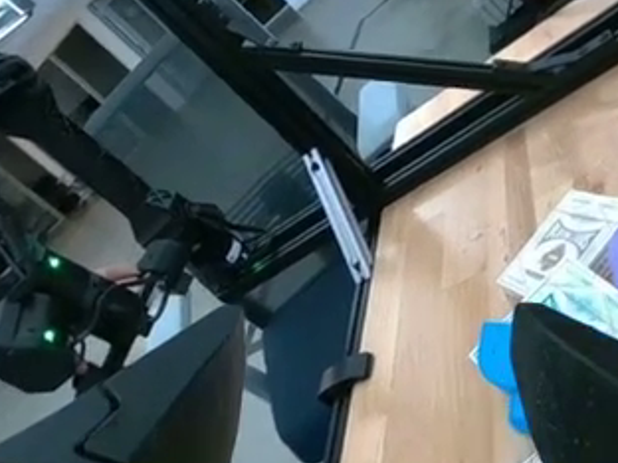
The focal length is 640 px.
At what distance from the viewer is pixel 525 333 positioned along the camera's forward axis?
0.098m

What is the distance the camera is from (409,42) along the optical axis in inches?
145.93

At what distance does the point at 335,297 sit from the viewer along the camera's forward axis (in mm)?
1283

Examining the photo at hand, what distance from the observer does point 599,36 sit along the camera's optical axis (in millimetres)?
584

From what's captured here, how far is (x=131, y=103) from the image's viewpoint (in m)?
1.315

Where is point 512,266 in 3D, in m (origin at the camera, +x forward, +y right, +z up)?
(0.468, 0.148, -0.025)

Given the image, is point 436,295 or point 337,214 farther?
point 337,214

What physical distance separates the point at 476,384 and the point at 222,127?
1.006 metres

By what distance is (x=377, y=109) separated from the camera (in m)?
1.108

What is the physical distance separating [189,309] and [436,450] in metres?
0.788

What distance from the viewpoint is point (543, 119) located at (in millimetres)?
610

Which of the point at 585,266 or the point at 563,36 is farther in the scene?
the point at 563,36

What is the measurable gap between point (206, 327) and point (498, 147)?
588 millimetres

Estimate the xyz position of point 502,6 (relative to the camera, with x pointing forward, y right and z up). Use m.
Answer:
(2.752, 0.839, 0.977)

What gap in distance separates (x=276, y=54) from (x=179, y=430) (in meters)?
0.595

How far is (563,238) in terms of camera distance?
44.6 centimetres

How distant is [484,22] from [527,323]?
10.643 ft

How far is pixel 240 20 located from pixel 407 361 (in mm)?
382

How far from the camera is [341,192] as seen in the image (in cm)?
69.1

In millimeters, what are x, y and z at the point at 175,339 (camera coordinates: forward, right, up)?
(88, -18, -15)

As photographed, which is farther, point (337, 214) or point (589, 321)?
point (337, 214)

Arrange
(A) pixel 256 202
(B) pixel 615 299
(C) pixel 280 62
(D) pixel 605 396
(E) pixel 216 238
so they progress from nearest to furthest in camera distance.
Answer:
(D) pixel 605 396 → (B) pixel 615 299 → (C) pixel 280 62 → (E) pixel 216 238 → (A) pixel 256 202

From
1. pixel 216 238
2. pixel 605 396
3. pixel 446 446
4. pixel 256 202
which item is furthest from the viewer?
pixel 256 202
